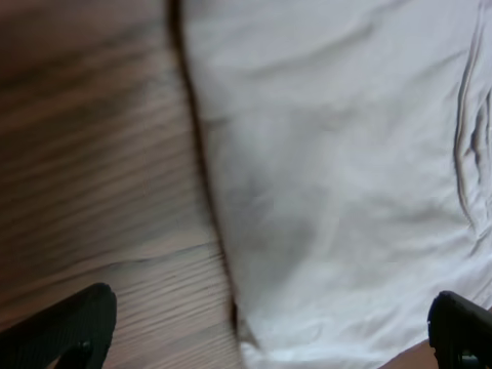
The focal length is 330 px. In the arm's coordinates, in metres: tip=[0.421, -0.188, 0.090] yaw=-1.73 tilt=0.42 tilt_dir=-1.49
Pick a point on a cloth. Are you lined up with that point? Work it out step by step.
Cloth: pixel (391, 107)
Going straight down, the gripper lands at: (210, 204)
Gap right in the image ≈ 0.091 m
Gap up in the image ≈ 0.043 m
Image right, in the arm's axes = (cos(yaw), sin(yaw)) = (cos(-1.73), sin(-1.73)) = (-0.159, -0.987)
Image up, in the arm's axes = (-sin(yaw), cos(yaw)) = (0.987, -0.159)
Move = gap right × image right + gap up × image up = 0.091 × (-0.159, -0.987) + 0.043 × (0.987, -0.159) = (0.028, -0.097) m
Goal = tip + move = (0.421, -0.188) + (0.028, -0.097) = (0.449, -0.285) m
Distance to move = √(0.028² + (-0.097)²) = 0.101 m
Lined up (within 0.02 m)? 0.101 ≥ 0.02, so no
